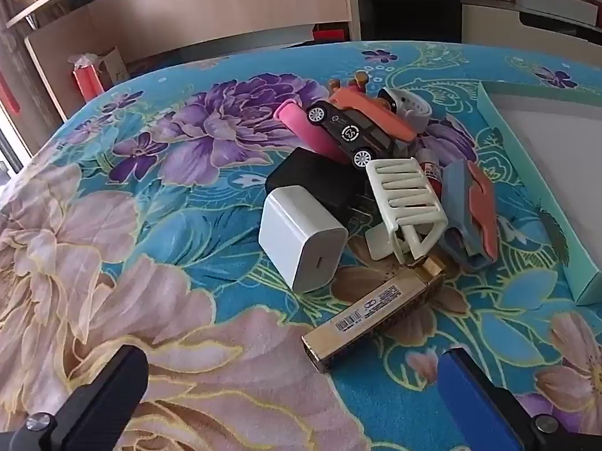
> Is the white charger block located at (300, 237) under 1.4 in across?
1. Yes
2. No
2.
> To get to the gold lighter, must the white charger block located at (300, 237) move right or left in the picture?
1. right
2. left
1.
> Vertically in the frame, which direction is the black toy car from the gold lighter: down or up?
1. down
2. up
2.
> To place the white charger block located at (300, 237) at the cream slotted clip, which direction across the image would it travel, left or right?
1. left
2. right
2.
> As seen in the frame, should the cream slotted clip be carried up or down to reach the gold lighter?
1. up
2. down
2.
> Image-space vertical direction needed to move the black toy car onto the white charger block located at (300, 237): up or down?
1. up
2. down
2.
